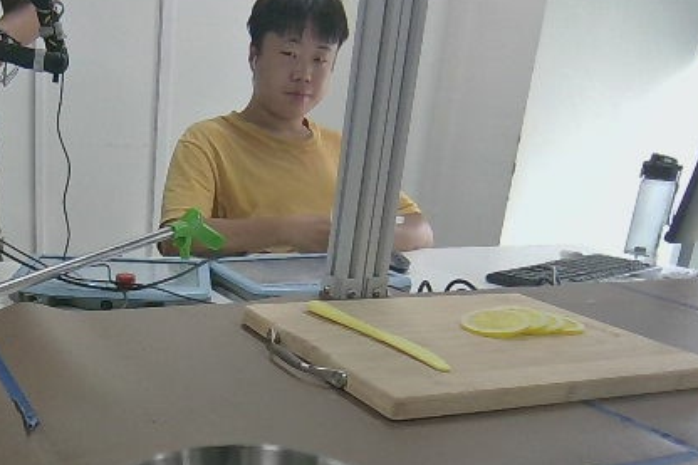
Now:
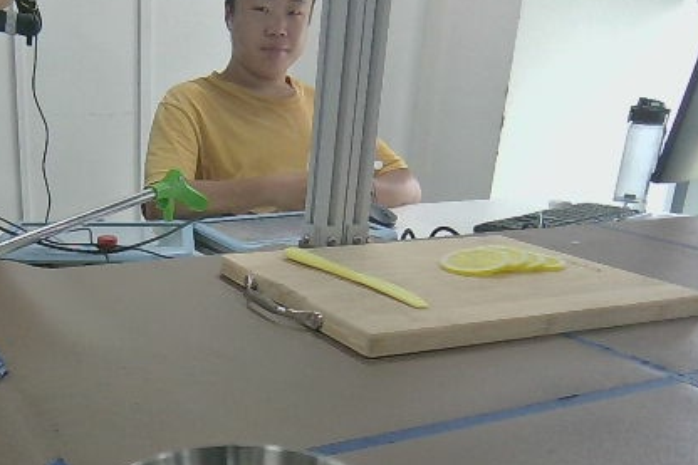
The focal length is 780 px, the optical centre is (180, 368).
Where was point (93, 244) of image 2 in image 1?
[111, 281]
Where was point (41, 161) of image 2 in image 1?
[61, 195]
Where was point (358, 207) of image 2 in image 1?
[378, 260]
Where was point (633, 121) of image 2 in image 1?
[645, 176]
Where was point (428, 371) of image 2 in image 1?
[452, 437]
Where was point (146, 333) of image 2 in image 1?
[173, 385]
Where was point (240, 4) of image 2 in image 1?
[267, 47]
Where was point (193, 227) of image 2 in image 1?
[210, 266]
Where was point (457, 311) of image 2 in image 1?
[479, 375]
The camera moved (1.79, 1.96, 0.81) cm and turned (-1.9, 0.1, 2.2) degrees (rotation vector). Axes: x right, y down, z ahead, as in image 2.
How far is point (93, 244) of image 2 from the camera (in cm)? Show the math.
Match in image 1: (111, 281)
Lens distortion: small
Corrected for the turn = (111, 281) rotated by (1.9, -0.1, -2.2) degrees = (106, 257)
Parallax in x = 106 − 93 = 13 px
Pixels from centre = 106 − 180 = -74 px
Depth = (focal length × move right − pixels from centre × move ahead) / parallax = (780 × 1.79 − (-74) × 0.81) / 13 = (1396.2 − (-59.94)) / 13 = 1456.14 / 13 = 112.0 cm
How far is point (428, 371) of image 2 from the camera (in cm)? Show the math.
Match in image 1: (452, 437)
Lens distortion: small
Corrected for the turn = (452, 437) rotated by (1.9, -0.1, -2.2) degrees = (452, 401)
Parallax in y = 401 − 371 = 30 px
Pixels from centre = 401 − 368 = 33 px
Depth = (focal length × move down − pixels from centre × move ahead) / parallax = (780 × 1.96 − 33 × 0.81) / 30 = (1528.8 − 26.73) / 30 = 1502.07 / 30 = 50.1 cm
